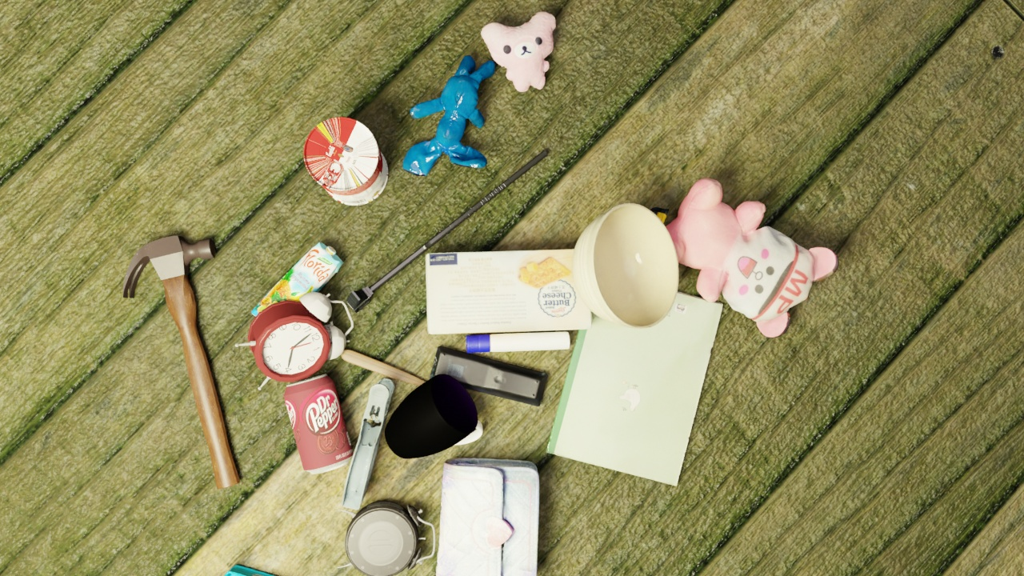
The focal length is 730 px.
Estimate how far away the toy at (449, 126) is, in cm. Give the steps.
Opposite edges: (465, 55), (465, 166)
Real span across the line of sight: about 14.3 cm
Span in the image = 166 - 55 = 111 px
Depth = focal length * real span / span in the image = 730 * 14.3 / 111 = 94.0 cm
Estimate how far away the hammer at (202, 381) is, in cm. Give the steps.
Opposite edges: (190, 244), (218, 488)
Real span across the line of sight: about 31.1 cm
Span in the image = sqrt((218 - 190)^2 + (488 - 244)^2) = 246 px
Depth = focal length * real span / span in the image = 730 * 31.1 / 246 = 92.3 cm
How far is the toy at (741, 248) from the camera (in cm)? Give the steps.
Opposite edges: (678, 211), (806, 298)
Real span across the line of sight: about 20.1 cm
Span in the image = sqrt((806 - 678)^2 + (298 - 211)^2) = 155 px
Depth = focal length * real span / span in the image = 730 * 20.1 / 155 = 94.7 cm
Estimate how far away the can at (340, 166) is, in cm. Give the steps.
Opposite edges: (345, 117), (346, 205)
Real span across the line of sight: about 10.9 cm
Span in the image = sqrt((346 - 345)^2 + (205 - 117)^2) = 88 px
Depth = focal length * real span / span in the image = 730 * 10.9 / 88 = 90.4 cm
